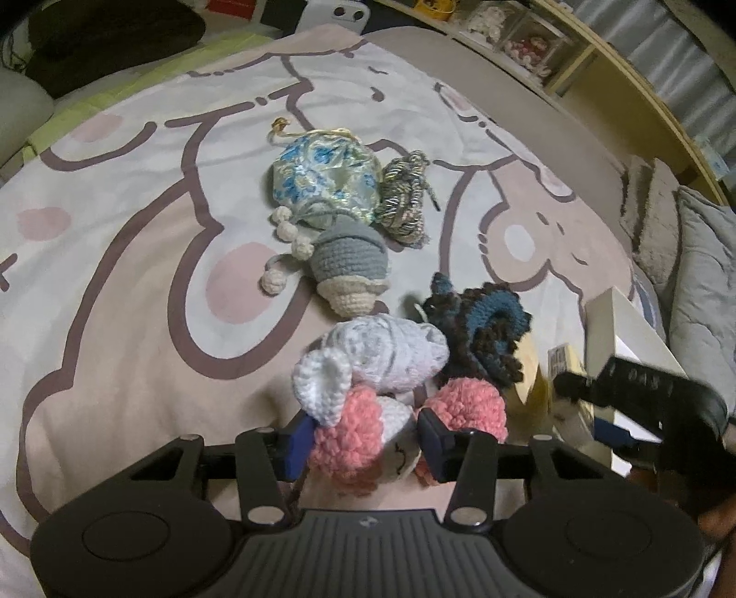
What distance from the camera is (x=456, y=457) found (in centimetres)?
10.2

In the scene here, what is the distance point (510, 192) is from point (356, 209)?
0.257 metres

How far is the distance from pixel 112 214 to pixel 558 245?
0.471 m

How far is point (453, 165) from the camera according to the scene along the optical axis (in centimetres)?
35.5

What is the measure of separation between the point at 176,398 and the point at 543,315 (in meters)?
0.327

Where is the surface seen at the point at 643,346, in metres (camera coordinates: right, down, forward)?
(0.391, 0.016, 0.367)

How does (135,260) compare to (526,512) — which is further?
(135,260)

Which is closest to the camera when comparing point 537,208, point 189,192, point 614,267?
point 189,192

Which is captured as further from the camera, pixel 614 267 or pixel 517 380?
pixel 614 267

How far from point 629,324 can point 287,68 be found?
1.755 ft

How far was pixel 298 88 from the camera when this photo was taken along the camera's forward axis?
29.5cm

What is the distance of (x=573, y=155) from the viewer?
0.623 m

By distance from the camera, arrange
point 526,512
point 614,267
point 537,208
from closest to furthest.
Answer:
1. point 526,512
2. point 537,208
3. point 614,267

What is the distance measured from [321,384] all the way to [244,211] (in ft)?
0.493

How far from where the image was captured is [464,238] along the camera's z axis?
30.7 centimetres

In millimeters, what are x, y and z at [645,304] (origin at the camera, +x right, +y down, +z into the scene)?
(498, -54, 460)

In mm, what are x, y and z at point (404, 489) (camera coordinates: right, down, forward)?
(23, 94, 193)

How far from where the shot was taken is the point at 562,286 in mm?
354

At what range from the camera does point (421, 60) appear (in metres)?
0.492

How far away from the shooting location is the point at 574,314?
1.133 feet

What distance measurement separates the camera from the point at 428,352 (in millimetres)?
179

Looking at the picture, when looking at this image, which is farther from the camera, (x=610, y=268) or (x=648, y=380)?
(x=610, y=268)

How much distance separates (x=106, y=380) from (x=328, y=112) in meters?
0.316
